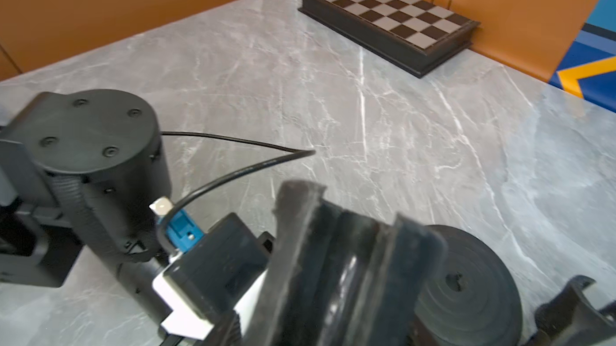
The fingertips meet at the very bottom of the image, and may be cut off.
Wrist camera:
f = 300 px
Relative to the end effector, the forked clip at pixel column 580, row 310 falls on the right.
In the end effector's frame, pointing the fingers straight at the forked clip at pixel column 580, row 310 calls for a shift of 7 in right and 4 in down.
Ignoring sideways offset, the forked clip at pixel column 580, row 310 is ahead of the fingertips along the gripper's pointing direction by 3 in.
